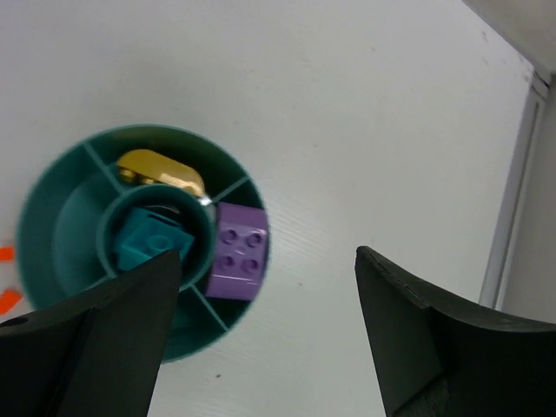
With fingertips that can travel 40mm in a straight line, would the gripper fail to reach the purple brick at 241,239? Reply YES or NO.
YES
Seen from the wrist camera, is moving the purple brick at 241,239 toward the round teal dish at 78,197 a move to the right or to the left?
Left
